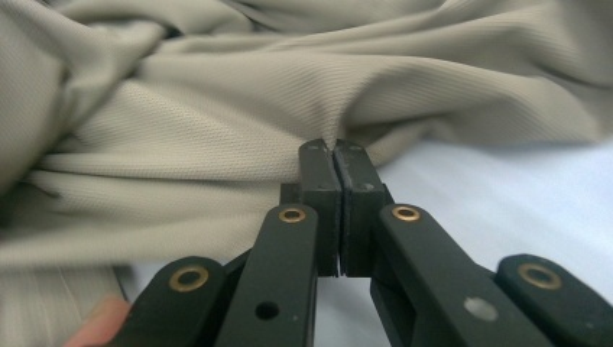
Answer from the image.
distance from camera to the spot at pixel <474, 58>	0.12 meters
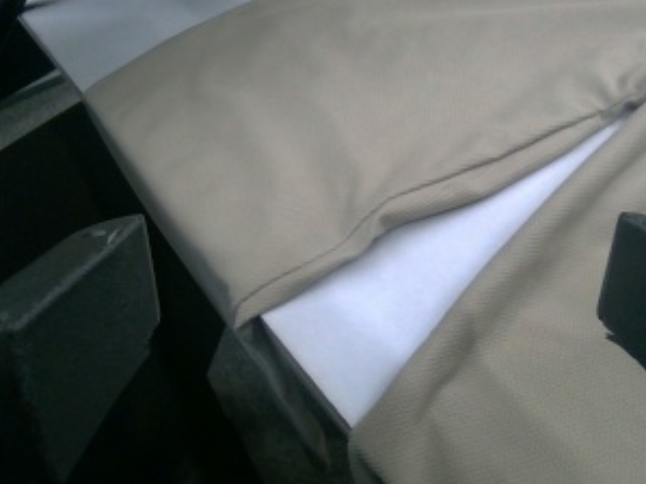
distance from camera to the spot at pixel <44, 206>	0.31 meters
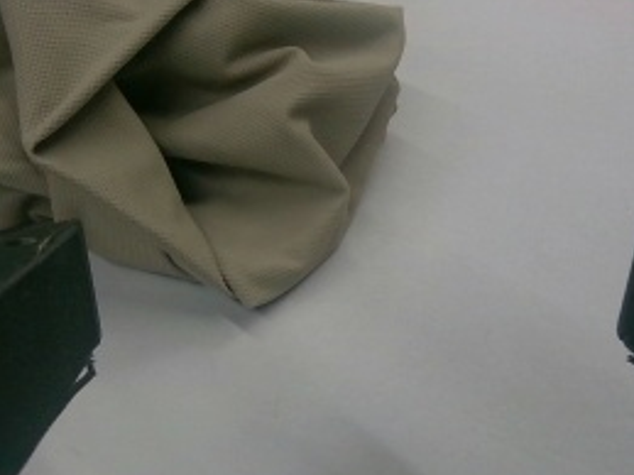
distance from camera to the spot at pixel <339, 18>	0.19 meters
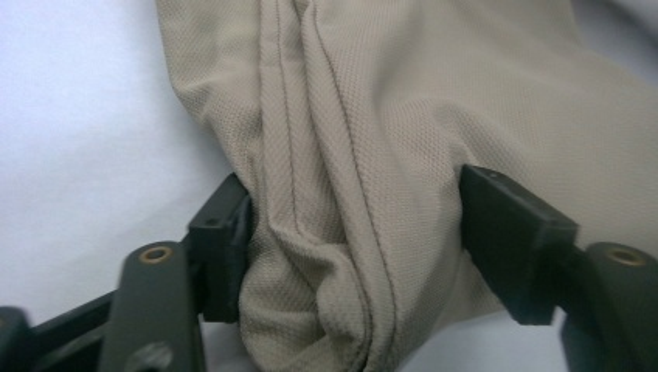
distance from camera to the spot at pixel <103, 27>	0.13 meters
